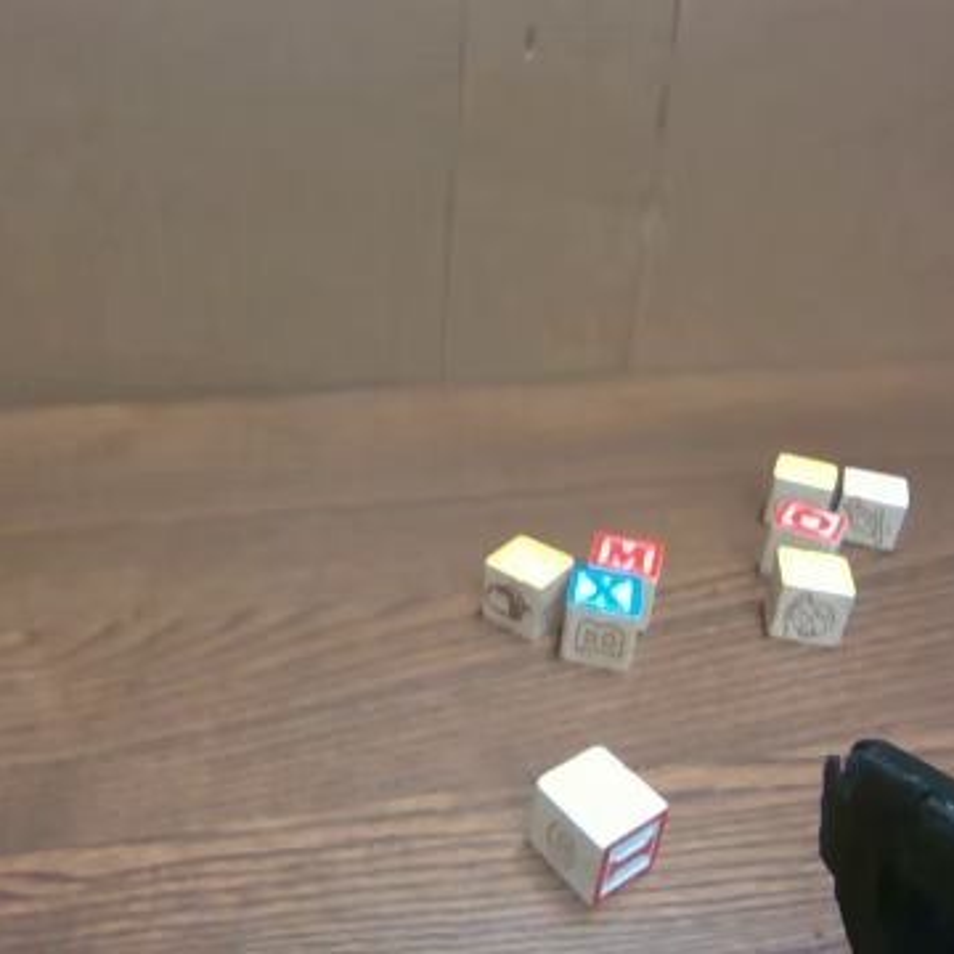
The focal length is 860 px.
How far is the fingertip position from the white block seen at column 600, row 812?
approx. 19.9 cm

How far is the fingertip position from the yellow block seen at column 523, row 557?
approx. 30.0 cm

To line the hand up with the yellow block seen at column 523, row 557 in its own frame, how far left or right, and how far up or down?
right 6.6 cm, down 13.0 cm

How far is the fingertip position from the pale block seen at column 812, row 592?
approx. 33.6 cm

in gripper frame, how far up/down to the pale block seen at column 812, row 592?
down 13.6 cm

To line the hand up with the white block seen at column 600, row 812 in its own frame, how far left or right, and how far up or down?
right 7.0 cm, down 13.9 cm

